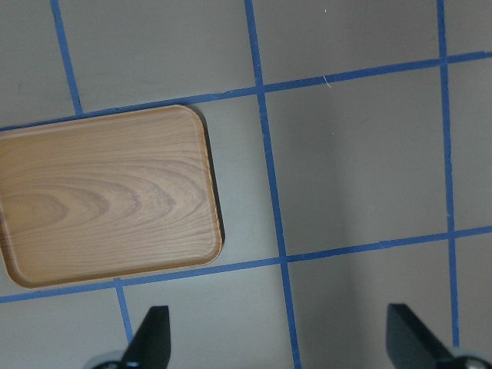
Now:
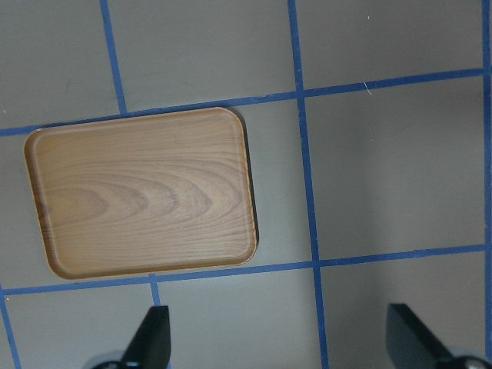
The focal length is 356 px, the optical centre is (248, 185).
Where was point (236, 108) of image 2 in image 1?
[195, 105]
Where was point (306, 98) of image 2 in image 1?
[266, 93]
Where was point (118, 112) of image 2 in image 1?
[74, 113]
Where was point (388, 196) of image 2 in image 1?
[352, 189]
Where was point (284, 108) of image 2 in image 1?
[245, 104]
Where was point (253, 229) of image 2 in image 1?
[218, 228]
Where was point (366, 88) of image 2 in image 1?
[325, 81]
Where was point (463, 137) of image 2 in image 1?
[423, 127]
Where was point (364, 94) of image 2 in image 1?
[323, 87]
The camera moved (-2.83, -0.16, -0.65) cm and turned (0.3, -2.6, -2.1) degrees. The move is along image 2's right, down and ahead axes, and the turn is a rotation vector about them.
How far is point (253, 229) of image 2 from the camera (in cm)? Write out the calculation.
Match in image 1: (218, 228)
Lens distortion: small
Corrected for the turn = (218, 228) rotated by (-0.3, 2.6, 2.1) degrees = (233, 229)
Shift in x = 233 - 253 = -20 px
Pixels from centre = 233 - 248 = -15 px
Depth = (focal length · move right - pixels from centre · move ahead) / shift = (356 · (-2.83) - (-15) · (-0.65)) / (-20) = (-1007.48 - 9.75) / (-20) = -1017.23 / (-20) = 50.9 cm
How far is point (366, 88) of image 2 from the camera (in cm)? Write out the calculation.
Match in image 1: (325, 81)
Lens distortion: small
Corrected for the turn = (325, 81) rotated by (-0.3, 2.6, 2.1) degrees = (346, 85)
Shift in x = 346 - 366 = -20 px
Pixels from centre = 346 - 248 = 98 px
Depth = (focal length · move right - pixels from centre · move ahead) / shift = (356 · (-2.83) - 98 · (-0.65)) / (-20) = (-1007.48 - (-63.7)) / (-20) = -943.78 / (-20) = 47.2 cm
